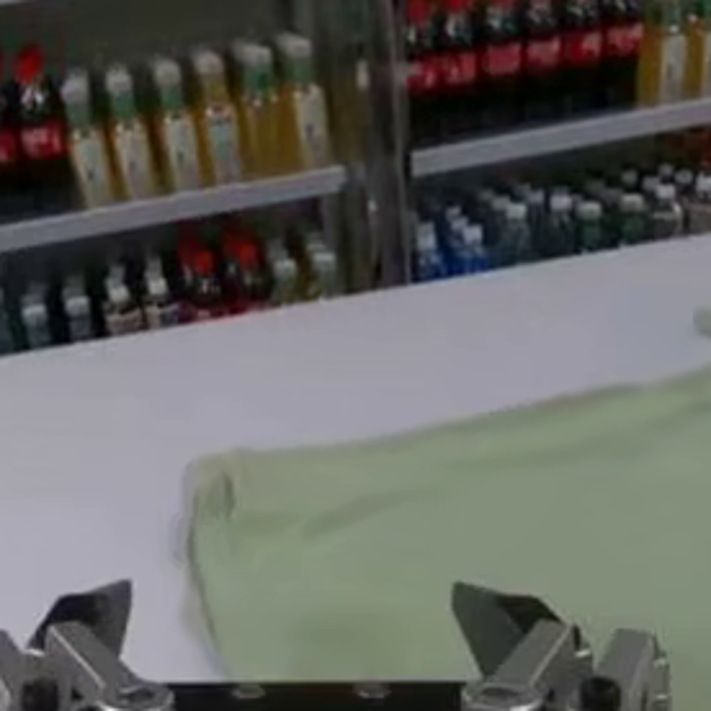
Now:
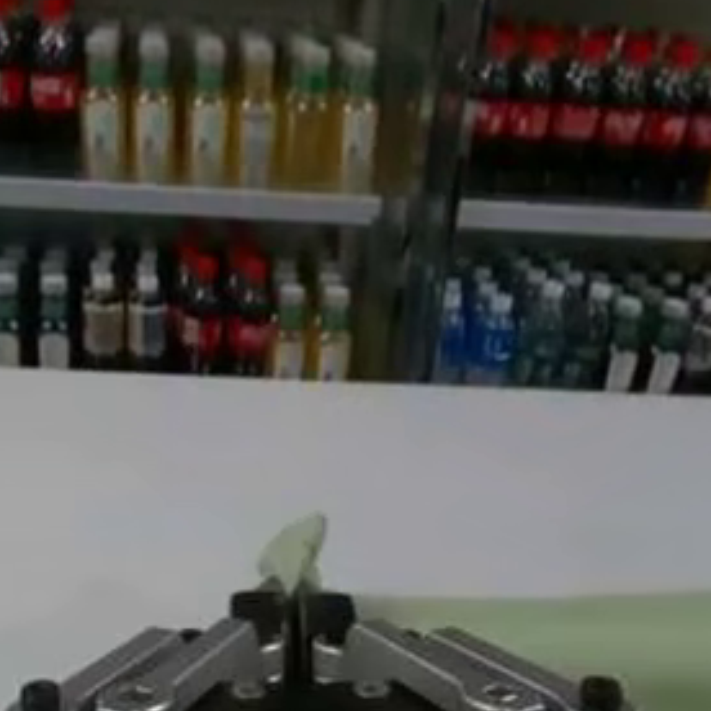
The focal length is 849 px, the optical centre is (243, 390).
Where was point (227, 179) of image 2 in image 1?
[206, 180]
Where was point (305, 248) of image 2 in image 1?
[290, 225]
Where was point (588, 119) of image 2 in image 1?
[512, 54]
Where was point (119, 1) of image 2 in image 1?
[83, 50]
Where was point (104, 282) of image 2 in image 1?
[120, 294]
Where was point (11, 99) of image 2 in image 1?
[8, 155]
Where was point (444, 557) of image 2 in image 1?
[380, 393]
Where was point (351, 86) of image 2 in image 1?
[296, 75]
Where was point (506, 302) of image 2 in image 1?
[477, 232]
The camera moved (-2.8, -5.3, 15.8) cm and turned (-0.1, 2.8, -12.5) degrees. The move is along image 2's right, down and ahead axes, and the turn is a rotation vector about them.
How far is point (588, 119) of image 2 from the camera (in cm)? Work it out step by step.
In image 1: (512, 54)
Lens distortion: small
With the camera's turn undone = (512, 54) rotated by (0.1, -2.8, 12.5) degrees = (533, 118)
Disparity in x = 533 - 588 = -55 px
Pixels from centre = 533 - 243 = 290 px
Depth = (focal length × move right - pixels from centre × move ahead) / disparity = (849 × (-2.8) - 290 × 15.8) / (-55) = (-2377.2 - 4582) / (-55) = -6959.2 / (-55) = 126.5 cm
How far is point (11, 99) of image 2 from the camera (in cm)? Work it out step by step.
In image 1: (8, 155)
Lens distortion: small
With the camera's turn undone = (8, 155) rotated by (0.1, -2.8, 12.5) degrees = (21, 100)
Disparity in x = 21 - 11 = 10 px
Pixels from centre = 21 - 243 = -222 px
Depth = (focal length × move right - pixels from centre × move ahead) / disparity = (849 × (-2.8) - (-222) × 15.8) / 10 = (-2377.2 - (-3507.6)) / 10 = 1130.4 / 10 = 113.0 cm
